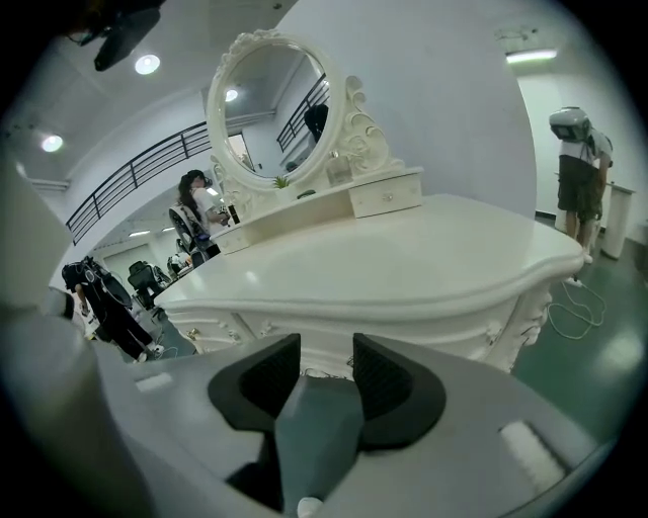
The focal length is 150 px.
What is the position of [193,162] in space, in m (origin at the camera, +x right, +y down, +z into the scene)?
(-3.029, -2.225, 2.589)

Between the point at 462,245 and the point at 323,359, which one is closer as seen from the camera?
the point at 462,245

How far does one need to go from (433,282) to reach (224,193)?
75.6cm

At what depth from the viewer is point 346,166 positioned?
372mm

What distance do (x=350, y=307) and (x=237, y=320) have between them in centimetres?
21.5

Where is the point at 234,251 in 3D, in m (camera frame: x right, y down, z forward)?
(-0.346, -0.023, 0.545)

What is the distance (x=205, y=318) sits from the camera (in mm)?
265

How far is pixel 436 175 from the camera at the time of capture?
0.436m

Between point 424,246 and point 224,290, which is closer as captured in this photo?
point 424,246

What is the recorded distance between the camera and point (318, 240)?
0.331 m

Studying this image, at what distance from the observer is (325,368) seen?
221mm

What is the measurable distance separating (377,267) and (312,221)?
0.359m

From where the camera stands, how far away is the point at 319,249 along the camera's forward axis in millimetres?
278

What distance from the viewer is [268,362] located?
0.067 meters

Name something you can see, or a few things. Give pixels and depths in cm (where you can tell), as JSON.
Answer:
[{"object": "small top drawer", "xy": [385, 195], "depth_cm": 33.2}, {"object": "oval mirror", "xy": [268, 112]}]

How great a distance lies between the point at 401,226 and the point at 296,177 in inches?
14.71

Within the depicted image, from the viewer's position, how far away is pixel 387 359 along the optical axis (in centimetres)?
6.6

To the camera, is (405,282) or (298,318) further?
(298,318)
